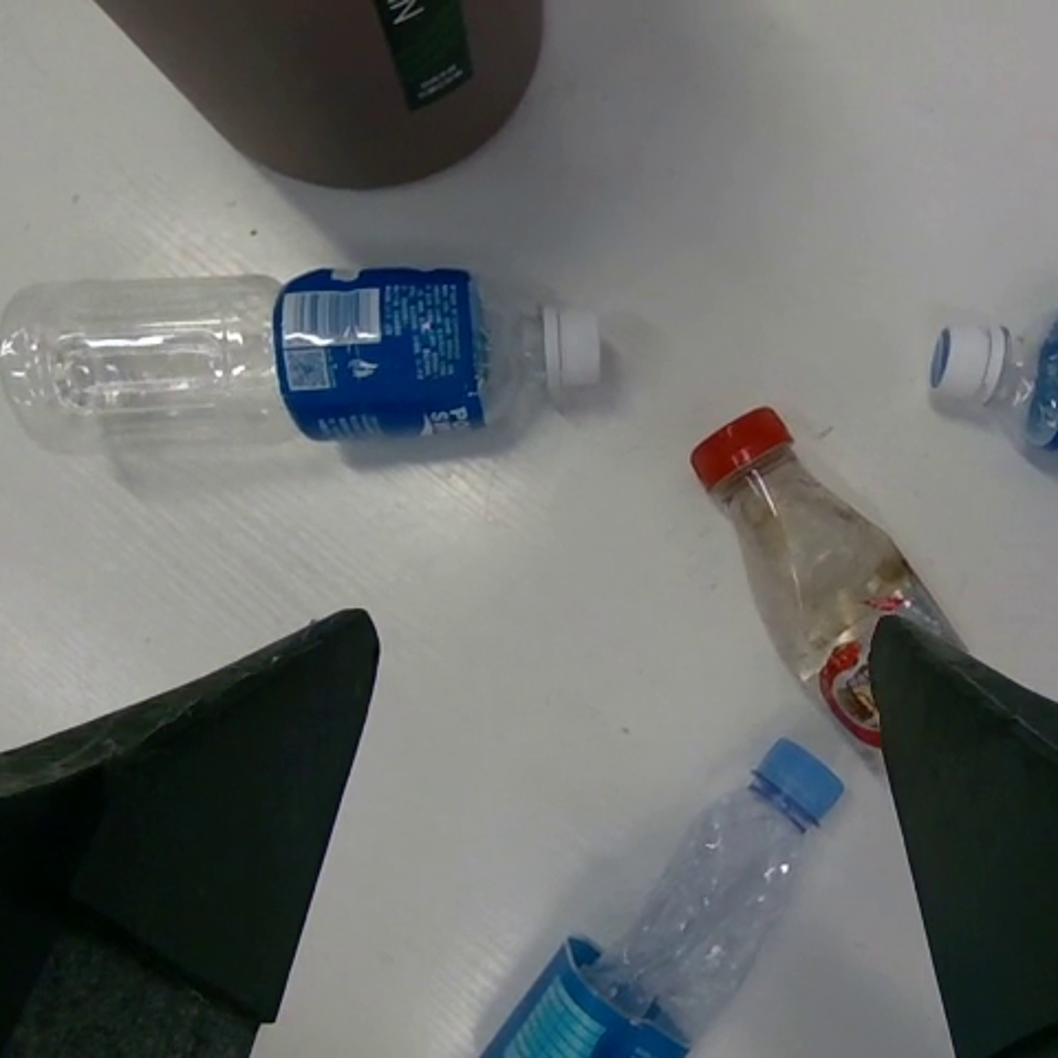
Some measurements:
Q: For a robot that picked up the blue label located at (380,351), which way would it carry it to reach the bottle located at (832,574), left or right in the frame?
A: Right
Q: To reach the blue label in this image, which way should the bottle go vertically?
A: Up
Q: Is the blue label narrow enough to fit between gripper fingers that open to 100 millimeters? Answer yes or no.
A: Yes
